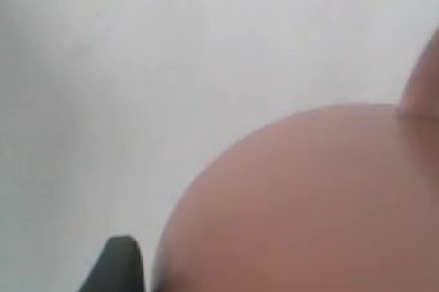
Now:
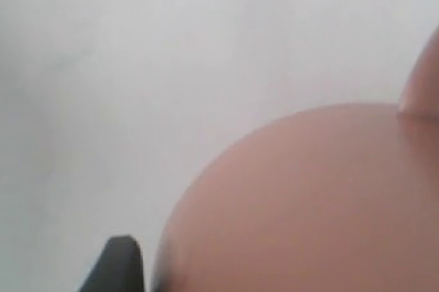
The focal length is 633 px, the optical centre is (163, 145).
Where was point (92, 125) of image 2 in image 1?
[110, 108]
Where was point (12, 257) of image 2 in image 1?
[32, 232]
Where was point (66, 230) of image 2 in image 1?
[83, 206]
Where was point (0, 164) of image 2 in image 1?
[24, 143]
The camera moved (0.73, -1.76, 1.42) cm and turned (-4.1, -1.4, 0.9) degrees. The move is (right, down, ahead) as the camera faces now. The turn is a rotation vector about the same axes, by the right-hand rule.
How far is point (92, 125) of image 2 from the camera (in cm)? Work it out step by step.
In image 1: (110, 108)
Lens distortion: small
With the camera's turn undone = (110, 108) rotated by (4.1, 1.4, -0.9) degrees = (124, 63)
Disparity in y = 63 − 125 = -62 px
Pixels from centre = 63 − 145 = -82 px
Depth = (focal length × move down − pixels from centre × move ahead) / disparity = (633 × (-1.76) − (-82) × 1.42) / (-62) = (-1114.08 − (-116.44)) / (-62) = -997.64 / (-62) = 16.1 cm
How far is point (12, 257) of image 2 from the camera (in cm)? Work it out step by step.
In image 1: (32, 232)
Lens distortion: small
With the camera's turn undone = (32, 232) rotated by (4.1, 1.4, -0.9) degrees = (50, 188)
Disparity in y = 188 − 257 = -69 px
Pixels from centre = 188 − 145 = 43 px
Depth = (focal length × move down − pixels from centre × move ahead) / disparity = (633 × (-1.76) − 43 × 1.42) / (-69) = (-1114.08 − 61.06) / (-69) = -1175.14 / (-69) = 17.0 cm
